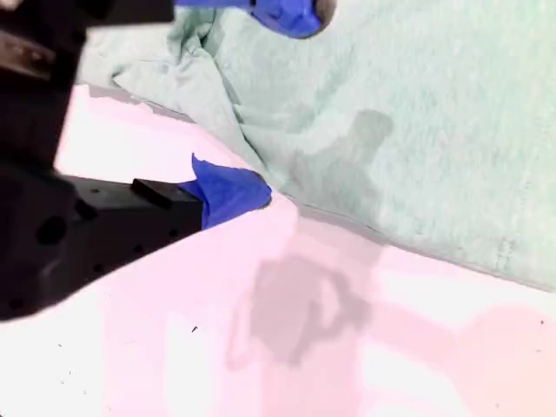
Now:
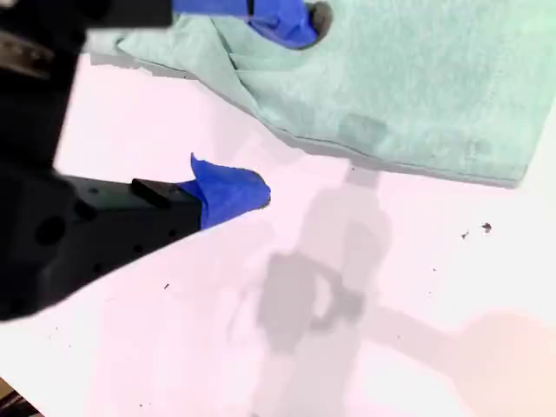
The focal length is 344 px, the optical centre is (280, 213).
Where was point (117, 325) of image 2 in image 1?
[136, 377]
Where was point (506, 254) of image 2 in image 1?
out of view
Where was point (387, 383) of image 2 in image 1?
out of view
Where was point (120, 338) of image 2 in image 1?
[140, 393]
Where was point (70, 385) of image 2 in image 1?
out of view
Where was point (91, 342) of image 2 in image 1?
[106, 395]
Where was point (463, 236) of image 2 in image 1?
out of view
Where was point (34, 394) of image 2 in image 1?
out of view
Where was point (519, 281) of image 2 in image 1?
out of view
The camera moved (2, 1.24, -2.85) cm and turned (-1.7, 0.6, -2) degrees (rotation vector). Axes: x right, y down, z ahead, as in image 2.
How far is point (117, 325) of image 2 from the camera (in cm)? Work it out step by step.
Same point in image 1: (136, 377)
Lens distortion: small
Without the rotation = (136, 377) rotated by (1.7, -0.6, 2) degrees = (128, 360)
Shift in y = 360 − 325 = 35 px
Pixels from centre = 360 − 213 = 147 px
Depth = (focal length × move down − pixels from centre × move ahead) ÷ shift = (344 × 1.24 − 147 × (-2.85)) ÷ 35 = (426.56 − (-418.95)) ÷ 35 = 845.51 ÷ 35 = 24.2 cm
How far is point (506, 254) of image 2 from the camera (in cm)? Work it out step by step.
Same point in image 1: out of view, so can't triangulate
Estimated depth ≈ 10.2 cm
